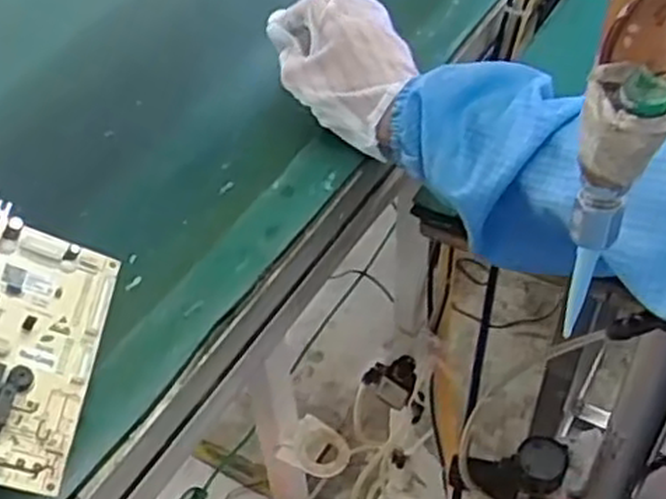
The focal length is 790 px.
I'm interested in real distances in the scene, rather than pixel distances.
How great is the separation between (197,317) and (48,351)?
9.0cm

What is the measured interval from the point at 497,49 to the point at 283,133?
0.218 m

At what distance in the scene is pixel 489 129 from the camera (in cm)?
48.6

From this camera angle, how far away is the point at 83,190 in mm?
563

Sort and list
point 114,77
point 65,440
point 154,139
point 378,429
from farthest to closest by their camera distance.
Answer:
point 378,429 > point 114,77 > point 154,139 > point 65,440

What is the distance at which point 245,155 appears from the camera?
0.572m

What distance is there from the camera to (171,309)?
477mm

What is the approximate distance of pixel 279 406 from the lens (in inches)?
25.66

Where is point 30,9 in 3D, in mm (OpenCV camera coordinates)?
(-268, -213, 712)

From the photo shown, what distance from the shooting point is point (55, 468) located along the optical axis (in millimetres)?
384

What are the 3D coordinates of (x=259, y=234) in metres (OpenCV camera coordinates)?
(-0.047, -0.010, 0.503)

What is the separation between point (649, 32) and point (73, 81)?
0.522m

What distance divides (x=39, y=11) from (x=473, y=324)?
3.000 ft

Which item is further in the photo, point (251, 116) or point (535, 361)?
point (535, 361)

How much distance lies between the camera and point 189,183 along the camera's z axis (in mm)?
558

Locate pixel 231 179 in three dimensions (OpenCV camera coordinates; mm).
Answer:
(-71, -49, 554)

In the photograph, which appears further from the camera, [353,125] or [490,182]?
[353,125]

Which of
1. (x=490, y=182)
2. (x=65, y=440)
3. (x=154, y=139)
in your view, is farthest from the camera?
(x=154, y=139)

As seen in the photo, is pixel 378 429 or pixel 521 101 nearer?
pixel 521 101

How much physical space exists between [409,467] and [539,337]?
15.78 inches

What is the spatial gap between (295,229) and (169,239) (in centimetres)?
8.4

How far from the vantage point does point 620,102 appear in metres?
0.249

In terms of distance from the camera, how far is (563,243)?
51.0 centimetres
